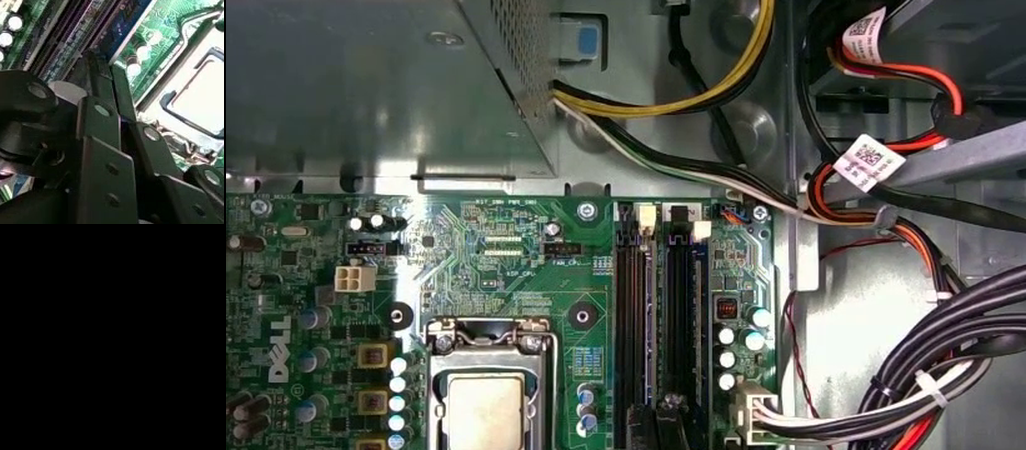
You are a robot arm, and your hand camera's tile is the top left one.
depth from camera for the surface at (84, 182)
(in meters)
0.087 meters
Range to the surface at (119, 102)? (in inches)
5.8 inches
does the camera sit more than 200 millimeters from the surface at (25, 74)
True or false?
false
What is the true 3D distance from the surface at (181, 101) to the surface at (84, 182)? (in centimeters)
12.8 centimeters
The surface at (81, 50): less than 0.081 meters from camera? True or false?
false
